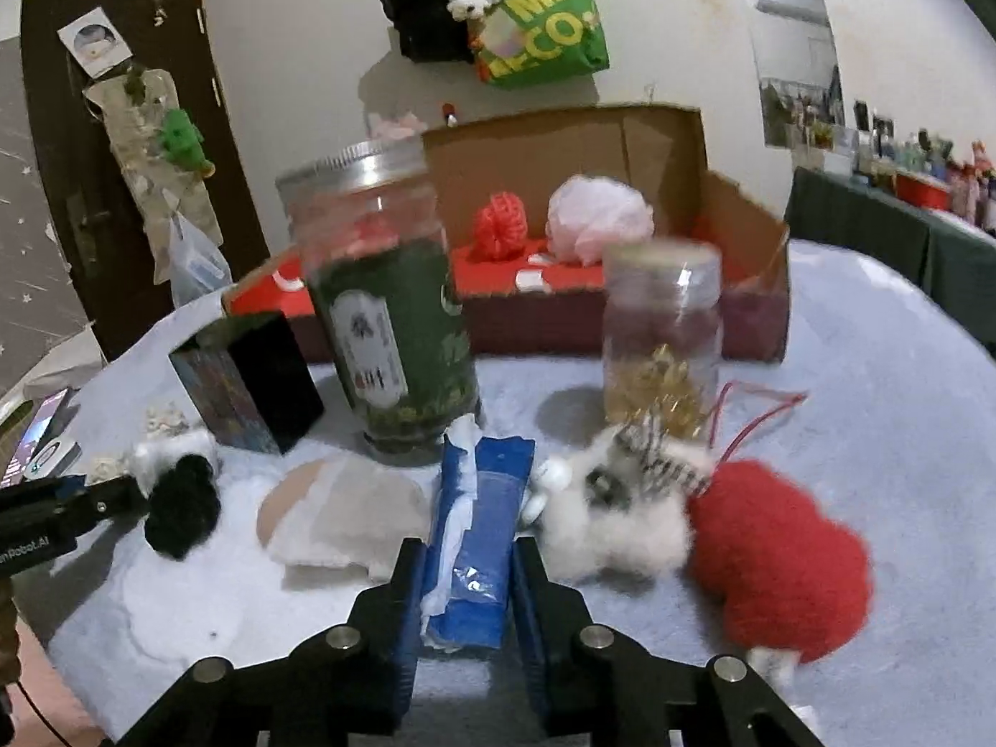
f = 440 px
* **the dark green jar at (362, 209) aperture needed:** 5 cm.
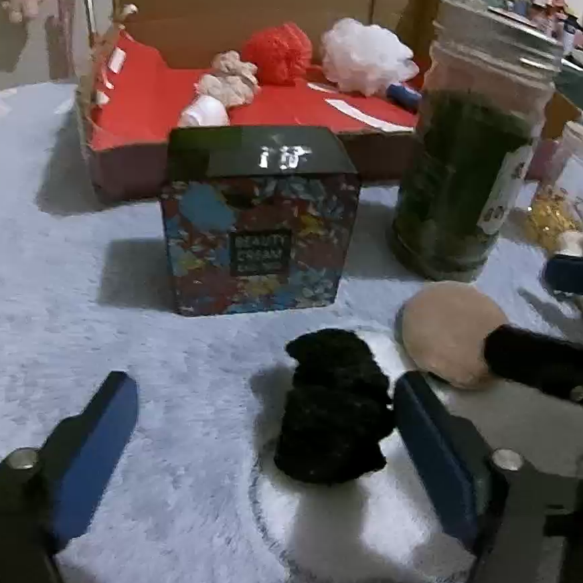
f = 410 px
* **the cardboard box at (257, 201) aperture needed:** 7 cm.
